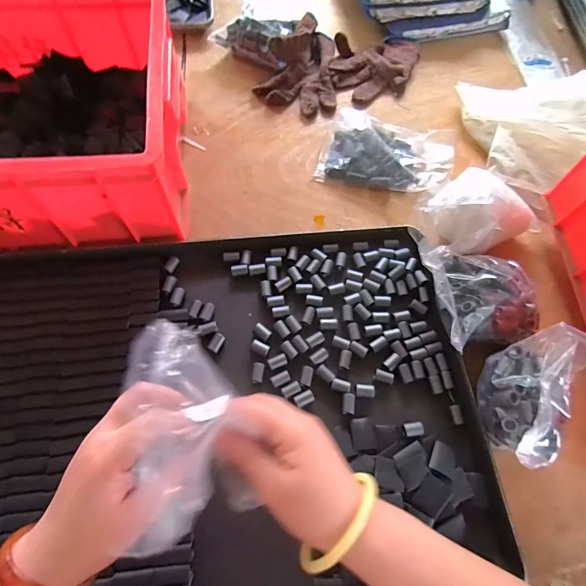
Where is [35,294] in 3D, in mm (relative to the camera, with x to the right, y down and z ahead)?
(-289, 3, 435)

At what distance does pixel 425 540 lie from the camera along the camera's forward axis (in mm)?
237

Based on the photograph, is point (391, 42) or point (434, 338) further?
point (391, 42)

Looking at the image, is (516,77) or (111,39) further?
(516,77)

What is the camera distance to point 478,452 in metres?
0.373

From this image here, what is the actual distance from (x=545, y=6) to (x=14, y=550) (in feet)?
3.789

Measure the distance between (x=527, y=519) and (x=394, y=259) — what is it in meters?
0.309

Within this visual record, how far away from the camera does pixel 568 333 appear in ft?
1.011

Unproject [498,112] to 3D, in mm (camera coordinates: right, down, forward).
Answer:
(325, -284, 581)

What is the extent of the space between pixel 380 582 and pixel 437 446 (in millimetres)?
181

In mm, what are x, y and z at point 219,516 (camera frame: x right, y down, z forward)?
(-92, 282, 470)

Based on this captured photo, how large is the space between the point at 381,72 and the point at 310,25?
13.8cm

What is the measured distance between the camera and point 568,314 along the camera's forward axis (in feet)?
1.491

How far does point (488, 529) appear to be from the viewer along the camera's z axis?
34.6 cm

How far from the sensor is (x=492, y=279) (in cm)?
40.1

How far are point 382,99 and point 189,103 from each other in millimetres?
303

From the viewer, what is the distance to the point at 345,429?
385mm

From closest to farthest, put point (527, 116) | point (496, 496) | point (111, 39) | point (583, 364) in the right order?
point (583, 364), point (496, 496), point (111, 39), point (527, 116)

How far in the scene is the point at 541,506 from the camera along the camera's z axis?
0.361m

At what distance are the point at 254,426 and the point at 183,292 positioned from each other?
24.0 centimetres

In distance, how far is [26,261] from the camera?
0.448m

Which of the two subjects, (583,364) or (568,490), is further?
(568,490)

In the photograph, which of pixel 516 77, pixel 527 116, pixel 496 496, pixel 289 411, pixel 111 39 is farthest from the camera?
pixel 516 77
